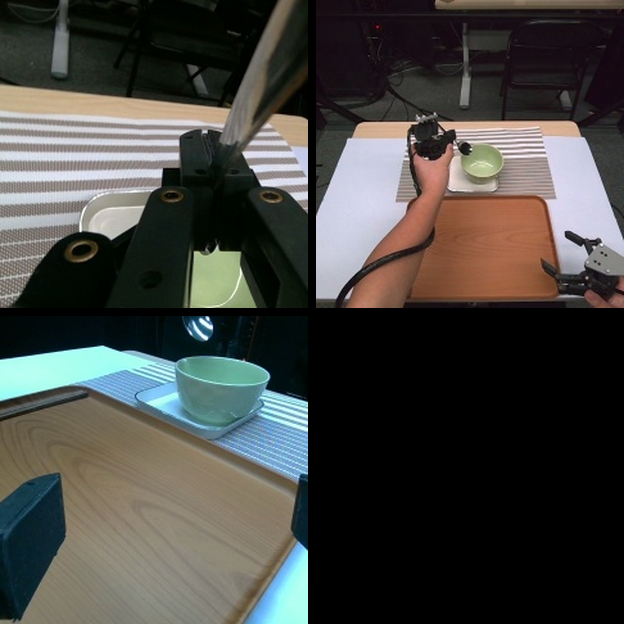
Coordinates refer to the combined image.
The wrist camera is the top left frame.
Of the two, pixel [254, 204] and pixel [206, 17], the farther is pixel [206, 17].
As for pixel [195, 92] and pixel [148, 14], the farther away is pixel [195, 92].
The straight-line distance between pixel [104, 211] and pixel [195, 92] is 1.332 m.
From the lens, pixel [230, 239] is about 0.085 m away.
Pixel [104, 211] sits 0.261 m from the camera.
